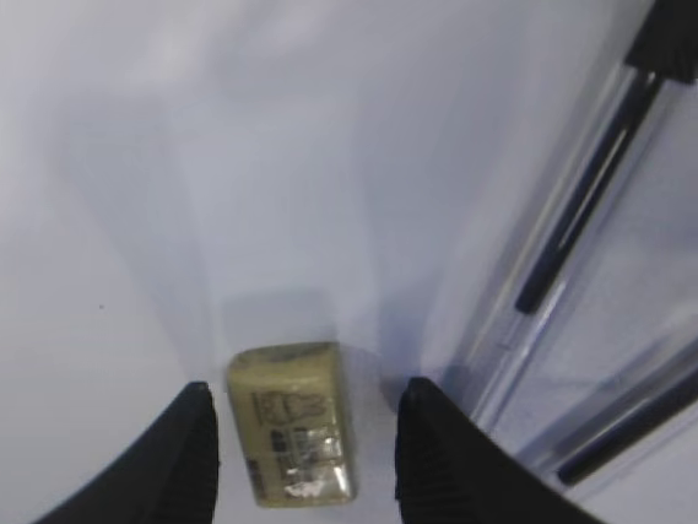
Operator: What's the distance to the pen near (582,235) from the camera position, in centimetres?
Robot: Maybe 10.9 cm.
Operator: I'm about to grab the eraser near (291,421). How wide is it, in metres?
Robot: Probably around 0.023 m.
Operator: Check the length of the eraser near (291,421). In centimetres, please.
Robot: 3.3 cm or so.
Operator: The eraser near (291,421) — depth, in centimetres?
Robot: 11.9 cm from the camera.
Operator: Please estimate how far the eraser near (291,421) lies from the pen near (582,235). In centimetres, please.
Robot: My estimate is 6.5 cm.
